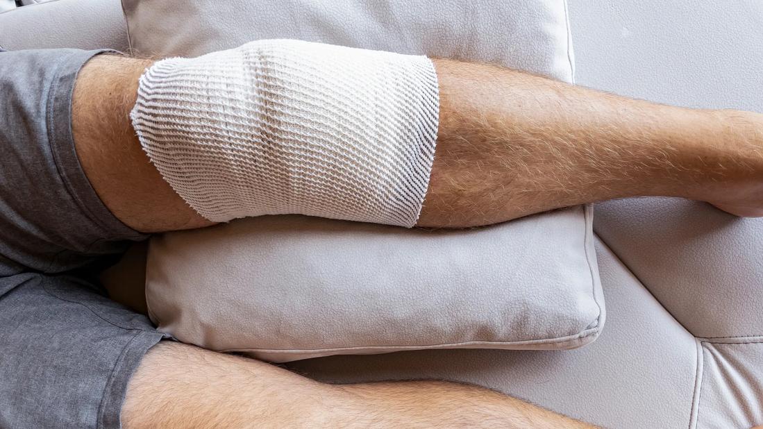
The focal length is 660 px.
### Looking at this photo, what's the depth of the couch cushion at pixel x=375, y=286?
0.580 m

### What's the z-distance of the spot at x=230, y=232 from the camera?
0.606 m

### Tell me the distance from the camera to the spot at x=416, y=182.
0.562 m

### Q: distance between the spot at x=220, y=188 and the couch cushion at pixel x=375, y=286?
0.157 m

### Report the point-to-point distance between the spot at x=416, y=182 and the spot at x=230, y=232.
0.179 m

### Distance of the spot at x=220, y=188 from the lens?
0.561 m

